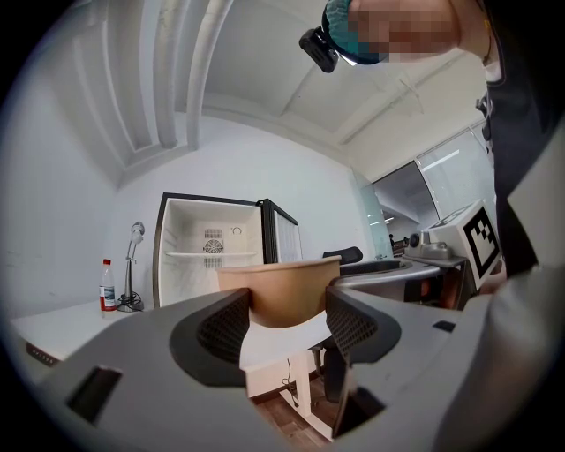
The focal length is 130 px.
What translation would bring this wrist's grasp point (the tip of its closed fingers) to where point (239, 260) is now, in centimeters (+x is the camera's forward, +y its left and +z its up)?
(55.4, 24.0, -13.6)

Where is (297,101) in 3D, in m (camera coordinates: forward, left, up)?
(1.675, -0.210, 1.994)

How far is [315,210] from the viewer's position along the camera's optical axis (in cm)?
127.3

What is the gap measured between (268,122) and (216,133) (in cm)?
97.2

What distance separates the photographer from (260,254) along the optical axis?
1.708ft

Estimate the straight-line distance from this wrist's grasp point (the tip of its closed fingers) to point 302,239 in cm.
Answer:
98.3

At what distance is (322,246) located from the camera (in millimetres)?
1175

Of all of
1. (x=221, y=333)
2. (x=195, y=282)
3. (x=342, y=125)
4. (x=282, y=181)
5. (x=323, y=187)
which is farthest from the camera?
(x=342, y=125)

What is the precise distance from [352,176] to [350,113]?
1262mm

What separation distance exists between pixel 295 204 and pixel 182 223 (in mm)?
871

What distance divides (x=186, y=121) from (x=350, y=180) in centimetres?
212.4

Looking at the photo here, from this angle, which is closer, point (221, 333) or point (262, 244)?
point (221, 333)

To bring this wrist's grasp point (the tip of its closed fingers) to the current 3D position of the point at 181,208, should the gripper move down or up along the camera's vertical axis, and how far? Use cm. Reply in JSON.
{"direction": "up", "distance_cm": 12.0}

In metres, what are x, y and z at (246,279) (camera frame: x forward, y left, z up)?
(0.108, 0.032, -0.047)

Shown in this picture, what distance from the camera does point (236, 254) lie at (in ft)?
1.67

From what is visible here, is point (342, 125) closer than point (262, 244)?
No

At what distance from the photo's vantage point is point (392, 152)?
180.7 centimetres

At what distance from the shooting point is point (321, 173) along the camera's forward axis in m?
1.55

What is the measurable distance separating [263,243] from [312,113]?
8.279 feet

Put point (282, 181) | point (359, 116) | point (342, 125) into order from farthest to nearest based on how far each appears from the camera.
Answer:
point (342, 125), point (359, 116), point (282, 181)

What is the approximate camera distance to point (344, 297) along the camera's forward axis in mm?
88

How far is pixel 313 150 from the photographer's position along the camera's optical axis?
5.457 ft

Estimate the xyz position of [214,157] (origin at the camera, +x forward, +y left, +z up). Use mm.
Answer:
(926, 550, 538)

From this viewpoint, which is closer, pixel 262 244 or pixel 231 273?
pixel 231 273

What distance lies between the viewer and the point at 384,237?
1832mm

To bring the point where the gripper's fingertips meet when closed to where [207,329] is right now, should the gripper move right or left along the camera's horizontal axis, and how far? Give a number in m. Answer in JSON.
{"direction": "left", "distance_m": 0.051}

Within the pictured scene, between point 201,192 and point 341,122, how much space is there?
2747 millimetres
